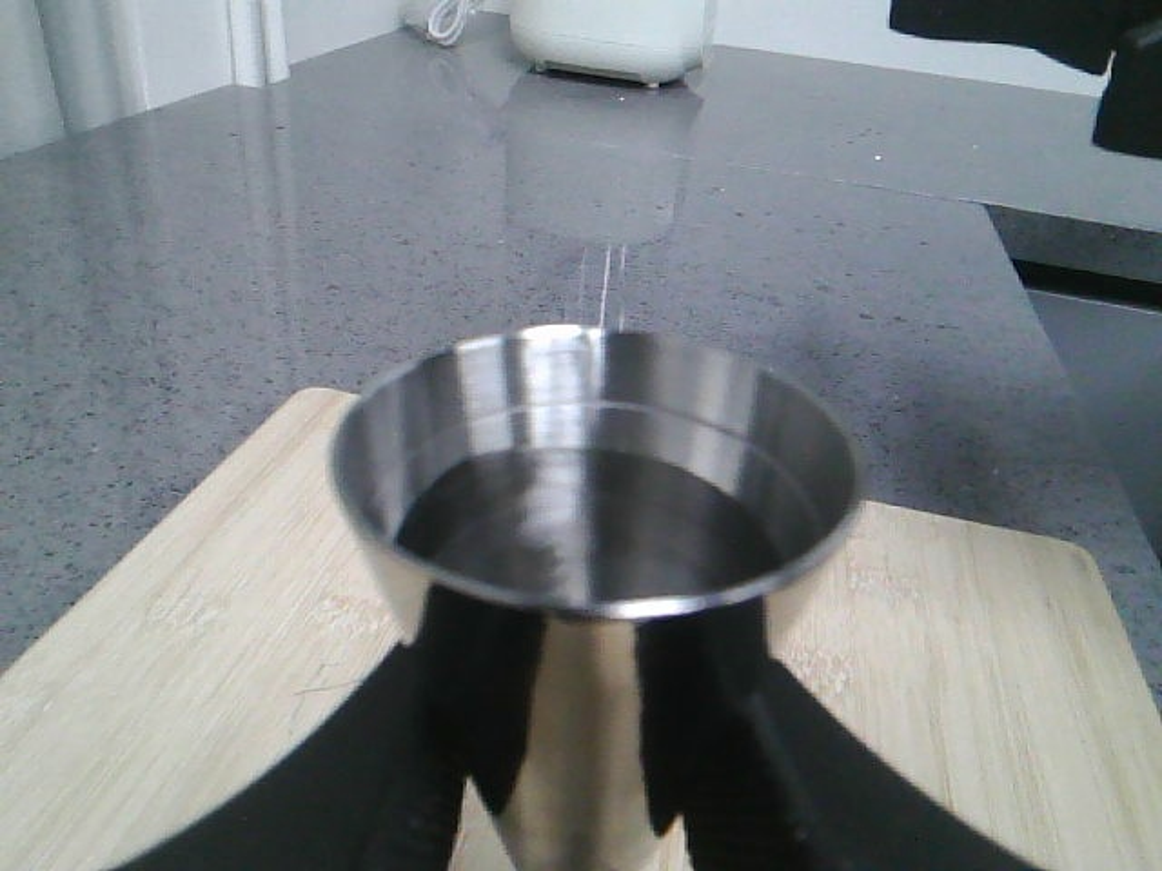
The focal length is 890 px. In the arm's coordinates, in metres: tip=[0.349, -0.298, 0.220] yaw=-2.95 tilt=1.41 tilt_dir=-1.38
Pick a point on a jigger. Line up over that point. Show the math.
Jigger: at (590, 512)
Going straight down, the gripper lands at: (578, 653)
Offset right in the picture ≈ 0.000 m
Offset up in the picture ≈ 0.001 m
Picture right, in the arm's axes = (cos(yaw), sin(yaw)) = (cos(-2.95), sin(-2.95)) = (-0.982, -0.190)
Picture up, in the arm's axes = (-sin(yaw), cos(yaw)) = (0.190, -0.982)
Move = offset right * picture right + offset up * picture up = 0.000 * (-0.982, -0.190) + 0.001 * (0.190, -0.982) = (0.000, -0.001) m
Goal = tip + move = (0.349, -0.298) + (0.000, -0.001) = (0.349, -0.299) m
Distance to move = sqrt(0.000^2 + (-0.001)^2) = 0.001 m
Lined up before moving (within 0.02 m)? 0.001 < 0.02, so yes
